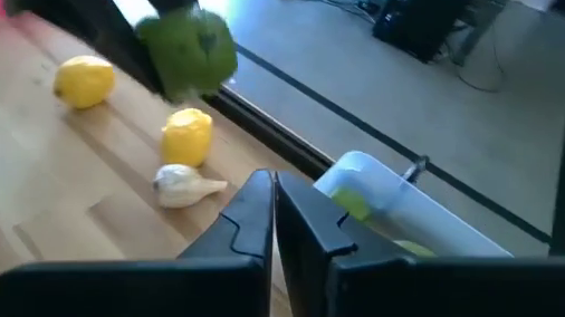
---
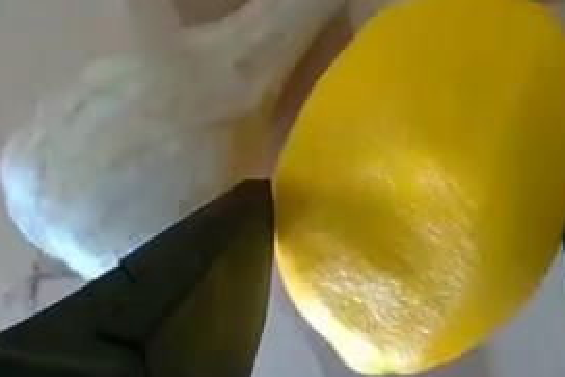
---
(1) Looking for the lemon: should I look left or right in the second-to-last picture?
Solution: Left
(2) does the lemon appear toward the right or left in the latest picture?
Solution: Right
